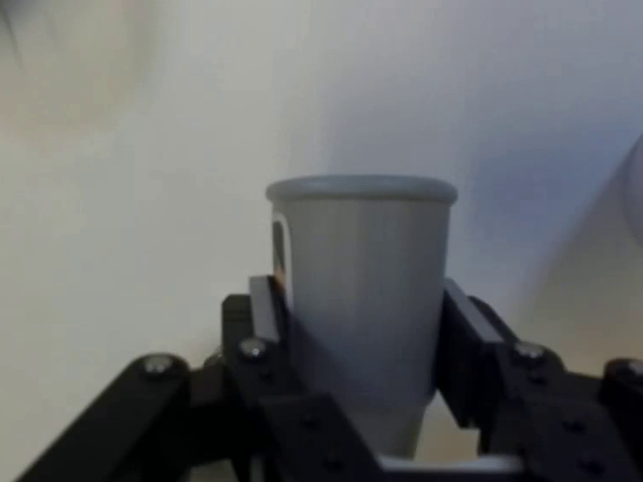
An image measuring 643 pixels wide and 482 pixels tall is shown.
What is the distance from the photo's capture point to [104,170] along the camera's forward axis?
0.249m

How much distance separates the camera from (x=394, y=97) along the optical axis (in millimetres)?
228

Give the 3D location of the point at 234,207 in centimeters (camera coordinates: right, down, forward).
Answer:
(-3.5, -1.3, 25.1)

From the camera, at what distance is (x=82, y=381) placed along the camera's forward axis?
29.9 centimetres

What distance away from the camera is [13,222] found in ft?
0.862

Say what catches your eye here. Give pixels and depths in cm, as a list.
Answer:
- salt shaker [369, 265]: 14.8 cm

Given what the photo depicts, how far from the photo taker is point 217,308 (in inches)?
10.73

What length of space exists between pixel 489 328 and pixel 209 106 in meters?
0.137

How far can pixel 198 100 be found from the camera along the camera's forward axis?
0.766 ft

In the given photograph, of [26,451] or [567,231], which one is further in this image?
[26,451]

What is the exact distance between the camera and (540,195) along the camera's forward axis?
9.42 inches

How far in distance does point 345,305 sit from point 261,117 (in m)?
0.108

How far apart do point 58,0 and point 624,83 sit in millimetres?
196

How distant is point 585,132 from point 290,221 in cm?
12.6

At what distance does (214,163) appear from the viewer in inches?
9.59

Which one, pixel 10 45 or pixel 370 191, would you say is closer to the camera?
pixel 370 191

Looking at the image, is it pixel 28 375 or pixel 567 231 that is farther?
pixel 28 375

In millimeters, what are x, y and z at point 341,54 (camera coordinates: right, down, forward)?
(6, -65, 223)
